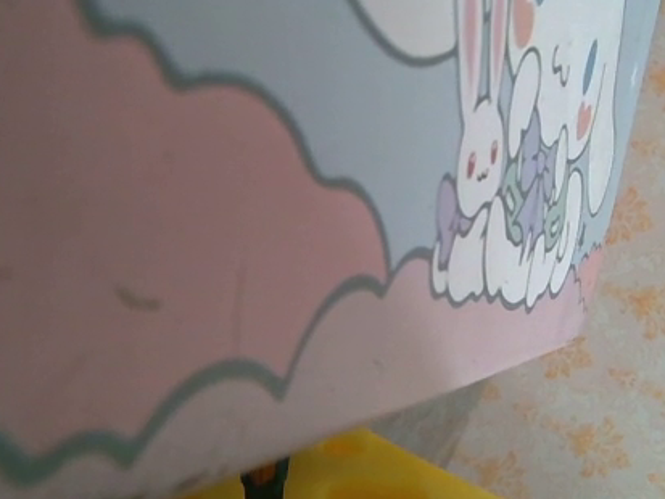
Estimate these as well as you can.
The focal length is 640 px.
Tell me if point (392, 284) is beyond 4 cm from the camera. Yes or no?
yes
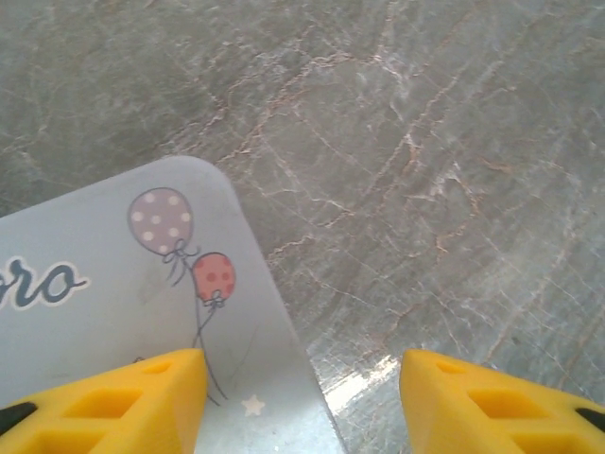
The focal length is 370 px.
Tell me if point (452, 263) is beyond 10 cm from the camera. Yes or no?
yes
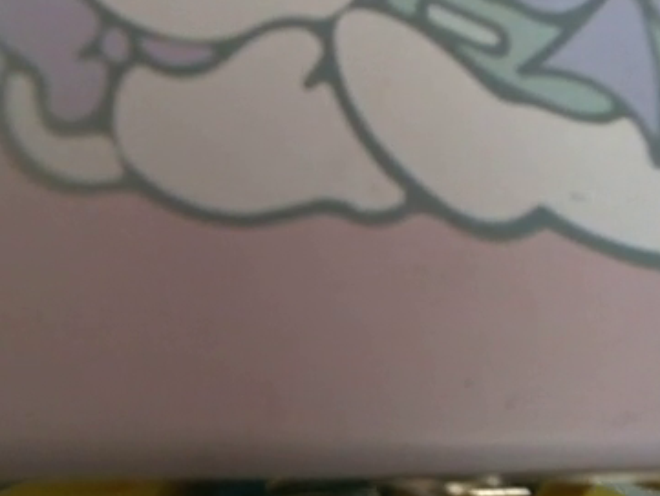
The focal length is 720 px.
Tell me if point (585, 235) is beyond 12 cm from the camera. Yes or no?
no
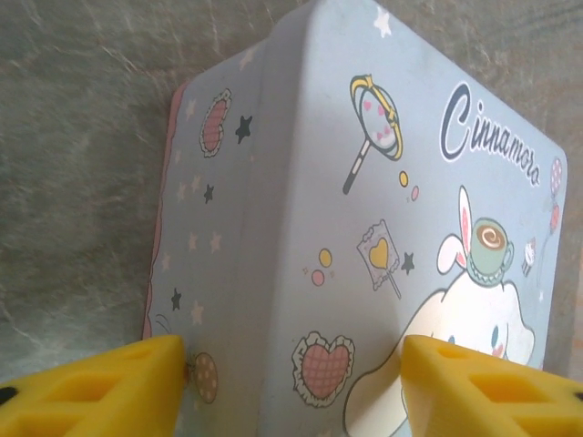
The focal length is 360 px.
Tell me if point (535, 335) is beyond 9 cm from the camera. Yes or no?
yes
